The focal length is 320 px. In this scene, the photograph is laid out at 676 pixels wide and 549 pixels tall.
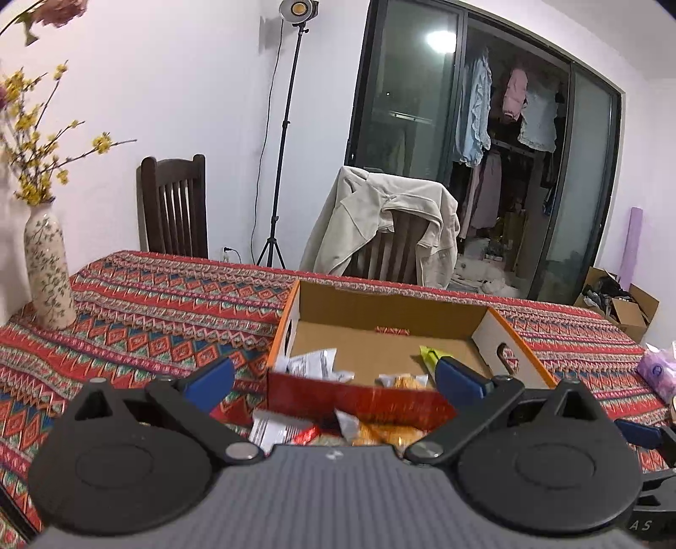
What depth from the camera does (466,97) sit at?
2.157 metres

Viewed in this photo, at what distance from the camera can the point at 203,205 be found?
1.072m

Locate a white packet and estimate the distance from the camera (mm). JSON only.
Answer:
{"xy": [315, 363], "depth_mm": 356}

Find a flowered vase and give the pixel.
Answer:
(47, 270)

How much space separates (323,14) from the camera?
139.5 centimetres

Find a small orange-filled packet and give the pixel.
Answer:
(404, 381)

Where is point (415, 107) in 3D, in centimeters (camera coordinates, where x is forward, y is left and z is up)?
(181.6, -52.5, 114.5)

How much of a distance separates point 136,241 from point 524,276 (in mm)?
3788

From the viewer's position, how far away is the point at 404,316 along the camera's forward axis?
49.2cm

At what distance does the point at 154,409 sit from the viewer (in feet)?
0.254

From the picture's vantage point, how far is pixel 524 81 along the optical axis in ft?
6.447

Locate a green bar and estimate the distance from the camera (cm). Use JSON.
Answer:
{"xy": [429, 354], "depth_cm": 41.8}

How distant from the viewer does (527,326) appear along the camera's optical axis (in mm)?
586

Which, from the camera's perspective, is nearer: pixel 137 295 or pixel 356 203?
pixel 137 295

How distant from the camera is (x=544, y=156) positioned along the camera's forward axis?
303.3cm

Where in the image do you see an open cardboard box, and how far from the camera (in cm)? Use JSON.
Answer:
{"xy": [494, 334], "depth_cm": 44.7}

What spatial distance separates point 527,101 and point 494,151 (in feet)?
2.481

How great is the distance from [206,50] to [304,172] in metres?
0.991

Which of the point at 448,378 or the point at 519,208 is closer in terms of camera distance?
the point at 448,378

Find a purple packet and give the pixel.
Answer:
(657,370)

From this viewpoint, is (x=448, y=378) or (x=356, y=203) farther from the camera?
(x=356, y=203)

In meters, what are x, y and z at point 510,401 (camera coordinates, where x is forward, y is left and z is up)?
(0.077, -0.051, -0.035)

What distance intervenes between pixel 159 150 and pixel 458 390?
3.125 ft
